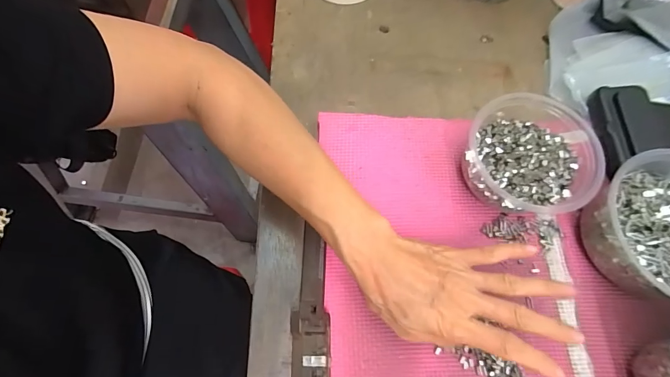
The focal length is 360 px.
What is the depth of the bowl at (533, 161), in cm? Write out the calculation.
Edges: (460, 159), (604, 159)
Real span ≈ 13.9 cm
Span in the image = 604 - 460 = 144 px
Depth = focal length · real span / span in the image = 360 · 13.9 / 144 = 34.8 cm
